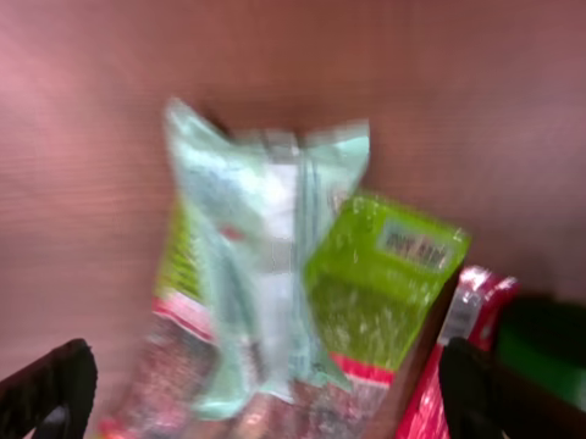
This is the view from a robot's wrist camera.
- Camera view: the barcode at <465, 305> left or right of the gripper?
- right
- Along the gripper's pointing direction, how far is the fingertip plane from the barcode at <465, 305>?
- about 0.093 meters
